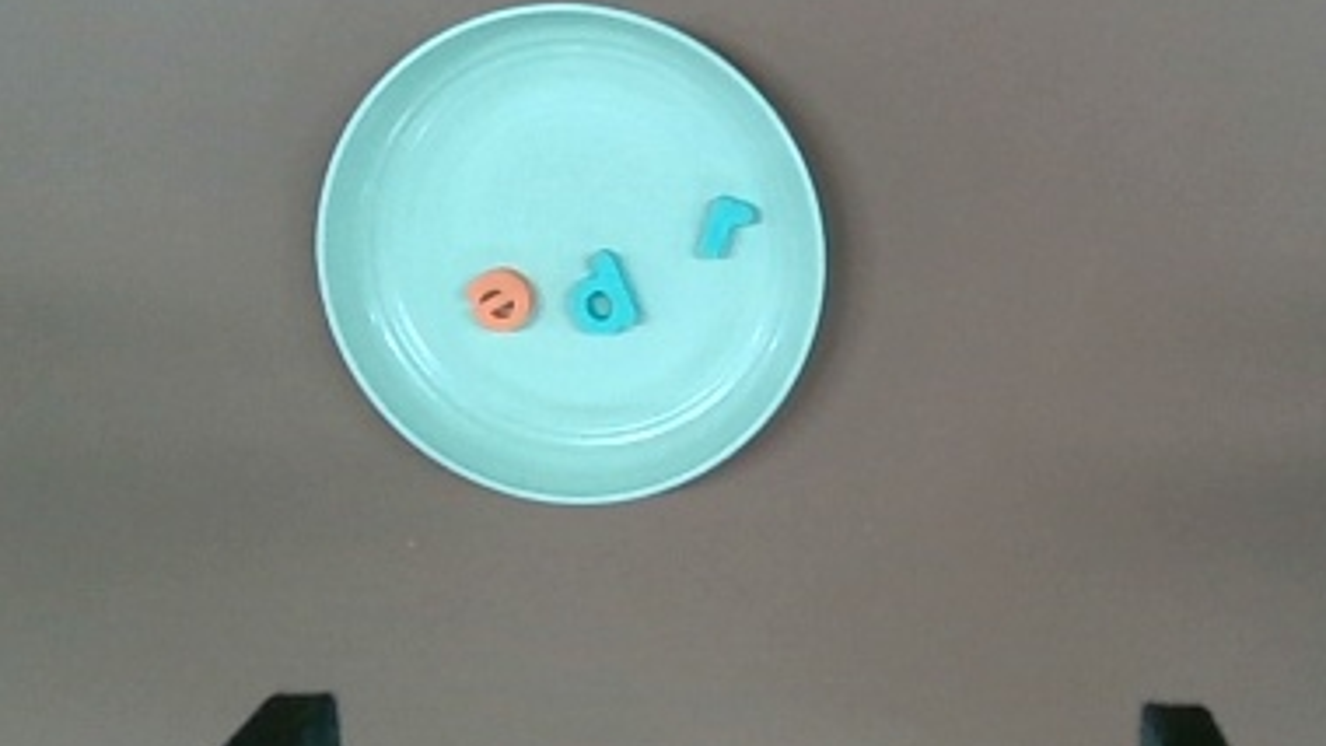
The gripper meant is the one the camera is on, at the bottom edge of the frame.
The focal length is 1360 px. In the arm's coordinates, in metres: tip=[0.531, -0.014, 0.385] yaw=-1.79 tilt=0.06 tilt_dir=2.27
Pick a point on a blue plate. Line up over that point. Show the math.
Blue plate: at (579, 148)
Where the gripper would land: (843, 228)
Error right in the image ≈ -0.104 m
Error up in the image ≈ 0.033 m
Image right, in the arm's axes = (cos(yaw), sin(yaw)) = (cos(-1.79), sin(-1.79)) = (-0.217, -0.976)
Image up, in the arm's axes = (-sin(yaw), cos(yaw)) = (0.976, -0.217)
Move = error right × image right + error up × image up = -0.104 × (-0.217, -0.976) + 0.033 × (0.976, -0.217) = (0.055, 0.094) m
New position = tip + move = (0.531, -0.014) + (0.055, 0.094) = (0.586, 0.080) m
Length of the move = √(0.055² + 0.094²) = 0.109 m
Lined up to begin with (within 0.02 m)? 0.109 ≥ 0.02, so no
